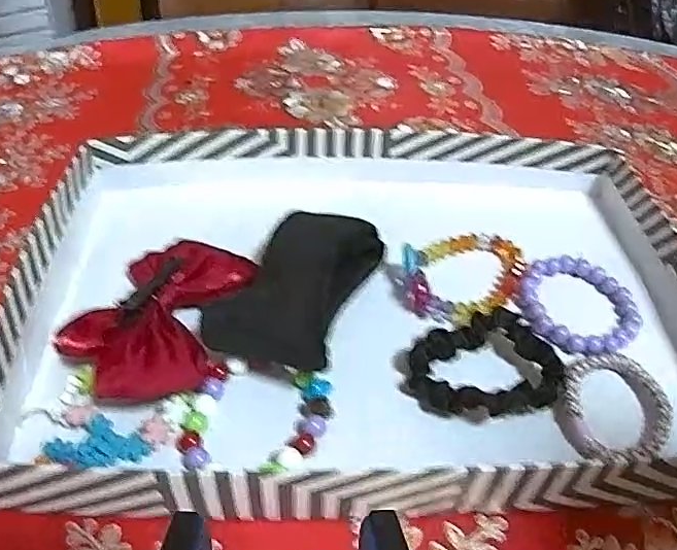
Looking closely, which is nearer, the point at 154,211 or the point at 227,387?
the point at 227,387

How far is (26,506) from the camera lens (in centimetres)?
21.0

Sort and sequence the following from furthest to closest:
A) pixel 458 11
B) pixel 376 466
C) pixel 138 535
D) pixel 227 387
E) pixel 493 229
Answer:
pixel 458 11 > pixel 493 229 > pixel 227 387 > pixel 376 466 > pixel 138 535

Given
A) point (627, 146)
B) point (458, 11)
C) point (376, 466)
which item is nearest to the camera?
point (376, 466)

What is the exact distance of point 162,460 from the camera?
0.235 meters

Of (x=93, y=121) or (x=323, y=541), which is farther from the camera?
(x=93, y=121)

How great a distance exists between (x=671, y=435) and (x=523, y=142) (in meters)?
0.198

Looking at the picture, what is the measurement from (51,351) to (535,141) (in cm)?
30.0

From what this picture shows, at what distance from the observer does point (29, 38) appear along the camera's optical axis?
42.51 inches

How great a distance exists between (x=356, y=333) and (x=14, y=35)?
1.123 m

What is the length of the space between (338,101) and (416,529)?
356mm

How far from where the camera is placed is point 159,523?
8.60 inches

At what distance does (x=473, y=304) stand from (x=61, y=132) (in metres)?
0.342

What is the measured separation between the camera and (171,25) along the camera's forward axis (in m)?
0.639

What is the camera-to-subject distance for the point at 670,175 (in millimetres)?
440

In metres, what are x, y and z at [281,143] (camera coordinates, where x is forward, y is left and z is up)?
(0.371, 0.033, 0.079)

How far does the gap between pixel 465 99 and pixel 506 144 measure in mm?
144

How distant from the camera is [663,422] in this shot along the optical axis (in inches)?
9.84

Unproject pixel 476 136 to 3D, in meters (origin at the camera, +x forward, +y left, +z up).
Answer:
(0.374, -0.084, 0.085)

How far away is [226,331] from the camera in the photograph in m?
0.254

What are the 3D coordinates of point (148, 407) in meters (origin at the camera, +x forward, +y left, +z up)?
(0.253, 0.079, -0.055)

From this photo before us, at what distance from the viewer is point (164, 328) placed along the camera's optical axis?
0.260 m
